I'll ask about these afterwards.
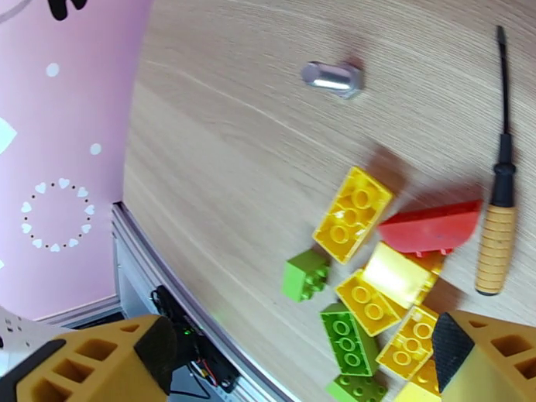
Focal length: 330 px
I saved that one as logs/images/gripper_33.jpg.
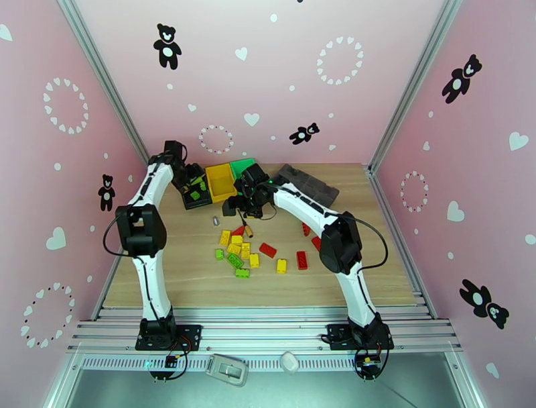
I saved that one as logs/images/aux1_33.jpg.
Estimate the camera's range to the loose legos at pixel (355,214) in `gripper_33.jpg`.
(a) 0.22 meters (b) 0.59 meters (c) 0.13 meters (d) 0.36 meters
a
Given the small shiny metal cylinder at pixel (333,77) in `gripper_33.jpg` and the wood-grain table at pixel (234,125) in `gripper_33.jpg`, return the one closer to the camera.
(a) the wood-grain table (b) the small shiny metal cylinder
b
